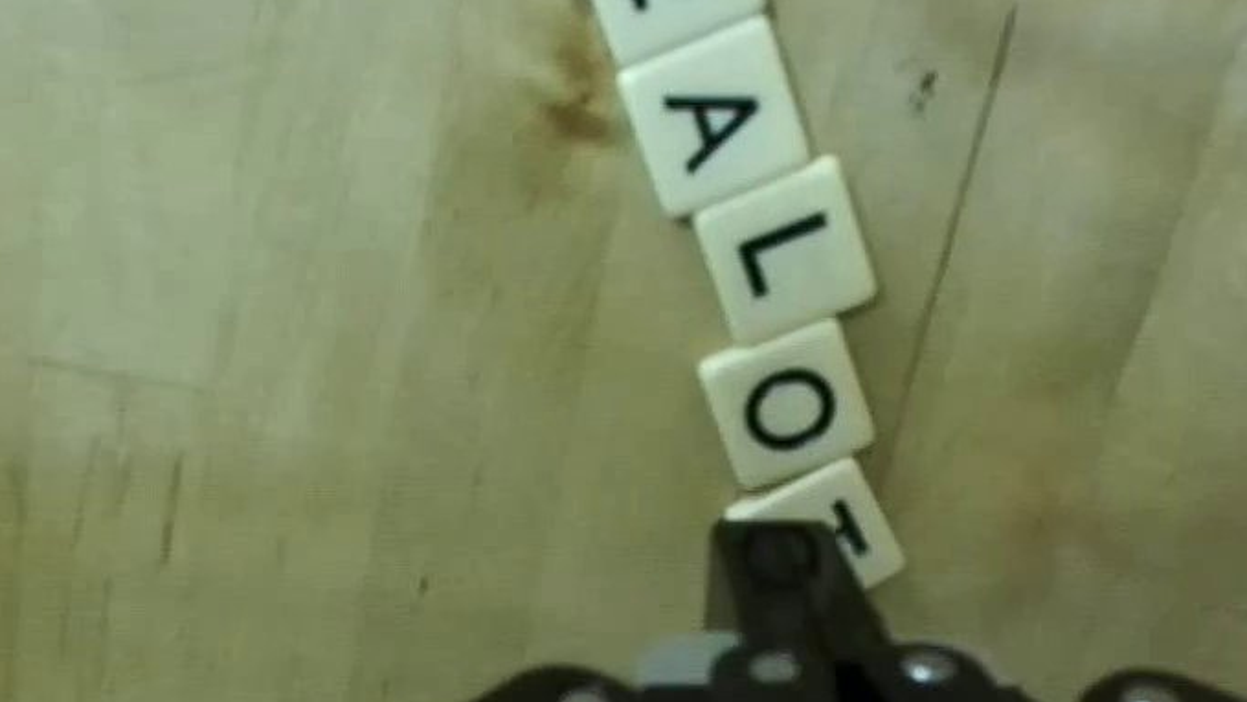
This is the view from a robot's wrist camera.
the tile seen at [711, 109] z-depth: 6.3 in
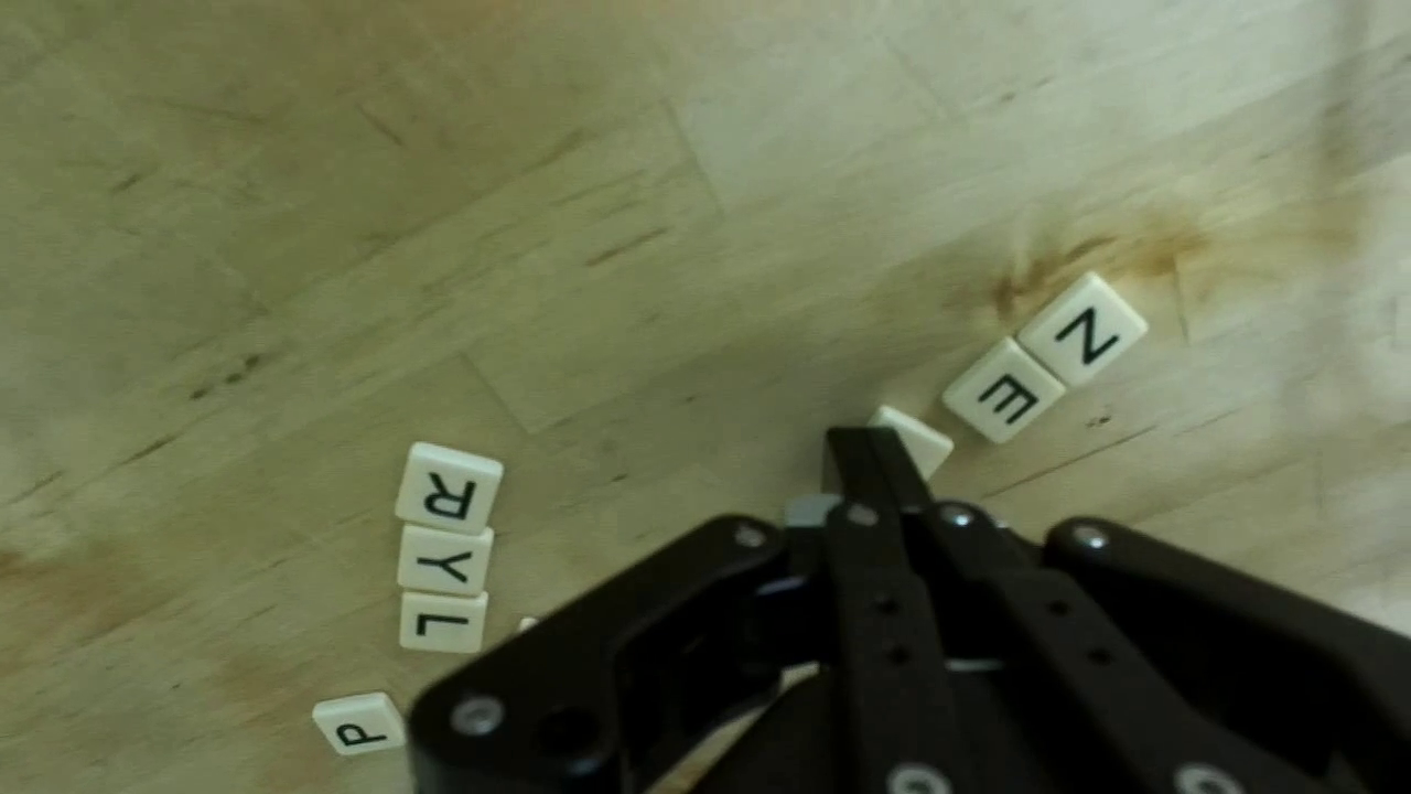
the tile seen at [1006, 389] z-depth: 6.6 in
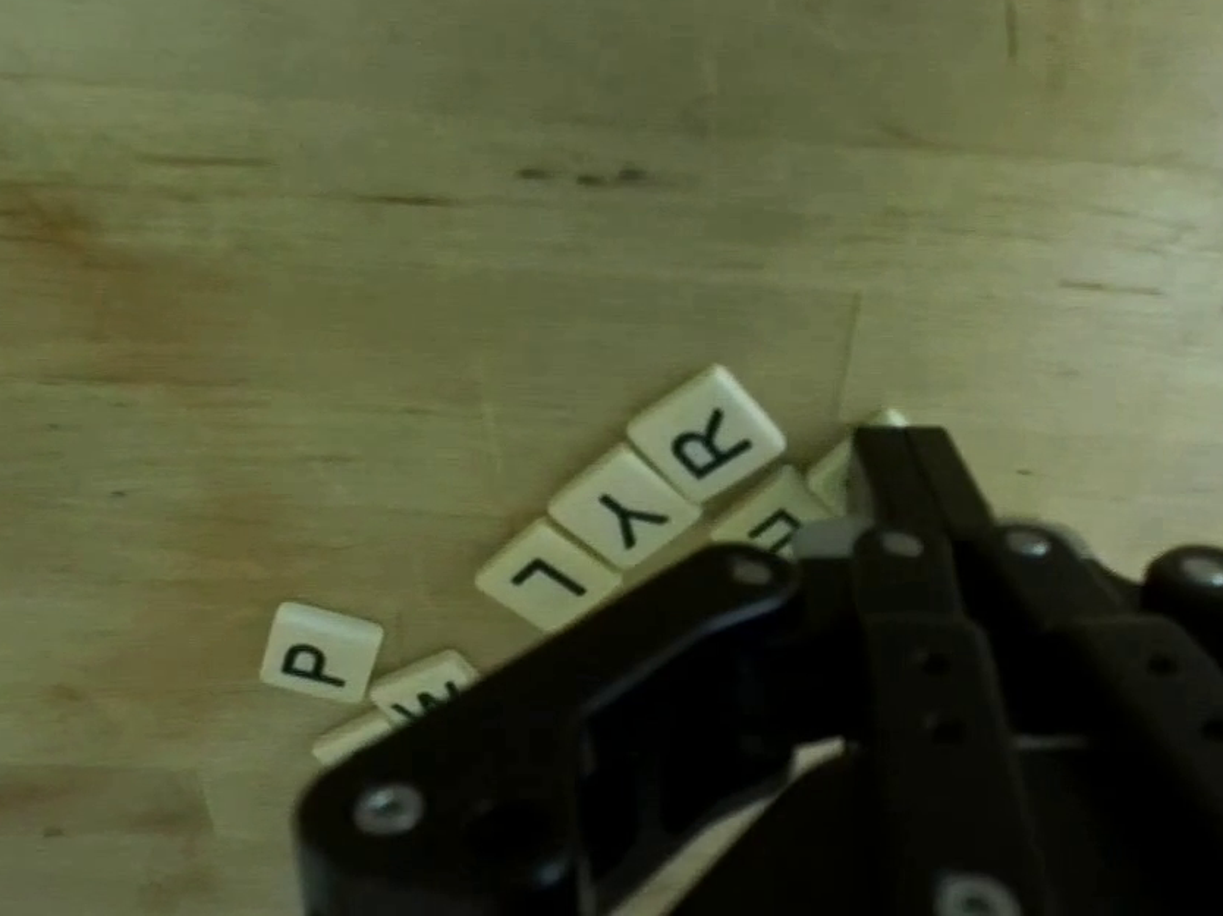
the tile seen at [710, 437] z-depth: 6.6 in
